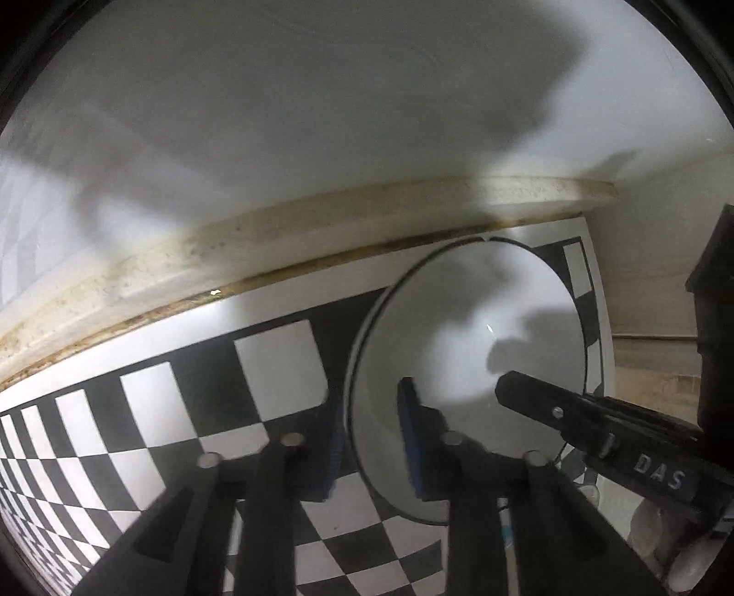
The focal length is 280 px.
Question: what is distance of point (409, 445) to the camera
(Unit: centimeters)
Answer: 8

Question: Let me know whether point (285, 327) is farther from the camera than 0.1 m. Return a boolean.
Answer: True

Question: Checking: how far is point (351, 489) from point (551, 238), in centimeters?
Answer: 21

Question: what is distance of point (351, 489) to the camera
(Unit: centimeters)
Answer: 12

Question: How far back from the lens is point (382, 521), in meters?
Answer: 0.12

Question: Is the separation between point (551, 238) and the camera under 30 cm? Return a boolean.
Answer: True

